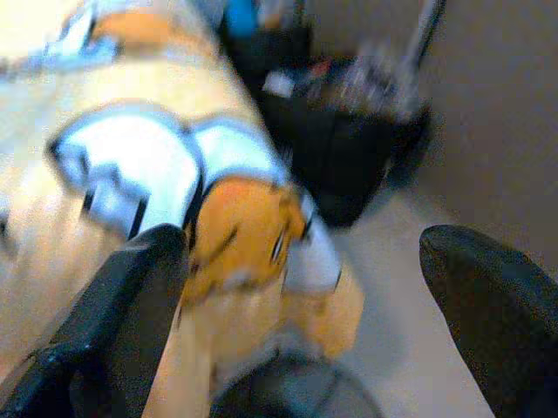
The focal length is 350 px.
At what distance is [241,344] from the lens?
14.52 inches

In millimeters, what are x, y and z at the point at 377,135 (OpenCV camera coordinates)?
(239, -170, 855)

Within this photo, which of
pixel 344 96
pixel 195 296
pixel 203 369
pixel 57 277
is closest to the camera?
pixel 57 277

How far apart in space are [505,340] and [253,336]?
326 millimetres

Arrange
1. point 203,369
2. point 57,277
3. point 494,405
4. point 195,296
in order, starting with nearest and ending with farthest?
point 494,405 < point 57,277 < point 195,296 < point 203,369

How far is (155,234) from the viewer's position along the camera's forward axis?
8.9 cm

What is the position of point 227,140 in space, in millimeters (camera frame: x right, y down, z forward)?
(-43, -55, 299)

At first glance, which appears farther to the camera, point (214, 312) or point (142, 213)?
point (214, 312)

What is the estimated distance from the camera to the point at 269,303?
356 millimetres

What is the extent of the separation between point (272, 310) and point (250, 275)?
0.224 ft

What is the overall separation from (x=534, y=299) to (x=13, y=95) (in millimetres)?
344

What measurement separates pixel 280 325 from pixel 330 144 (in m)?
0.556

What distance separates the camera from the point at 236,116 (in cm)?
32.5

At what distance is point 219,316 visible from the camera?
323mm

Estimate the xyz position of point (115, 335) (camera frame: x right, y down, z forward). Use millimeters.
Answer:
(-28, 22, 60)

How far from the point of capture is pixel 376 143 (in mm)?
866

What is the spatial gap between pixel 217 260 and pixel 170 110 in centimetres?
13.3

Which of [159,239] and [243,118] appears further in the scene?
[243,118]

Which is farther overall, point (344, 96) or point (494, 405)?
point (344, 96)

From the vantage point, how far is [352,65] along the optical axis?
3.058 feet

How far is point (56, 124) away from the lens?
0.854 feet

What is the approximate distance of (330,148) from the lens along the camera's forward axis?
34.33 inches

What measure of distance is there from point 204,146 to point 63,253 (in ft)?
0.414
